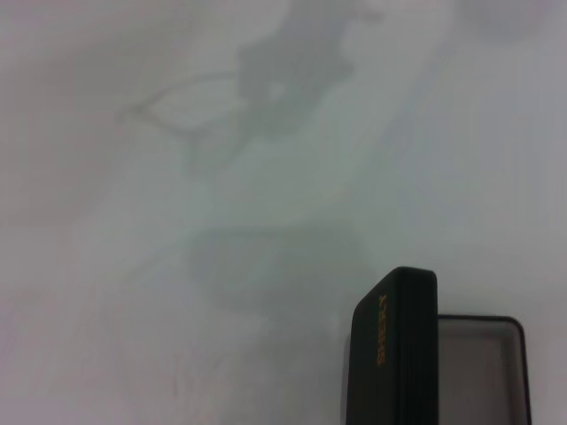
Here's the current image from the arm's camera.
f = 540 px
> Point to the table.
(x=205, y=116)
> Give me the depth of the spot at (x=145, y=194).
Close to 37.3 cm.
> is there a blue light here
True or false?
false
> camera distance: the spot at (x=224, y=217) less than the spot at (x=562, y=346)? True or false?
false
